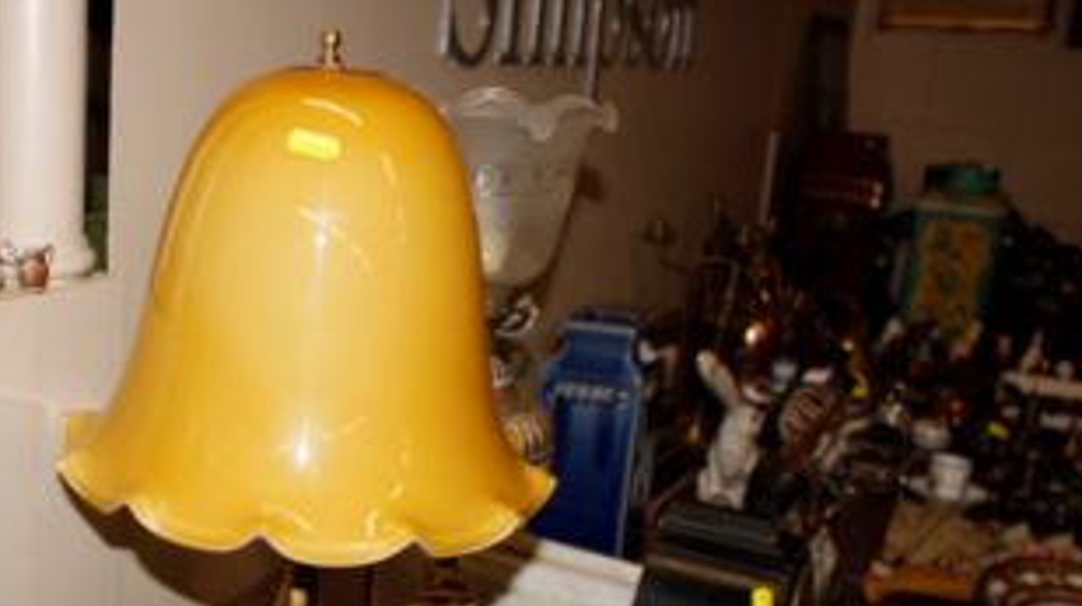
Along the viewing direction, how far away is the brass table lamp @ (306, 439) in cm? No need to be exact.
Approximately 94 cm
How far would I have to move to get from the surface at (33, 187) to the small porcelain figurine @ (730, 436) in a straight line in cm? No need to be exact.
Approximately 73 cm
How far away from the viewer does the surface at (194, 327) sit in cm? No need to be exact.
Approximately 95 cm
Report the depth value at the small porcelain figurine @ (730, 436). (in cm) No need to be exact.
Approximately 160 cm
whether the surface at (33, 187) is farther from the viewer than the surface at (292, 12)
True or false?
False
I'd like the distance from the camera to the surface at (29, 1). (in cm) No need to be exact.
Approximately 107 cm
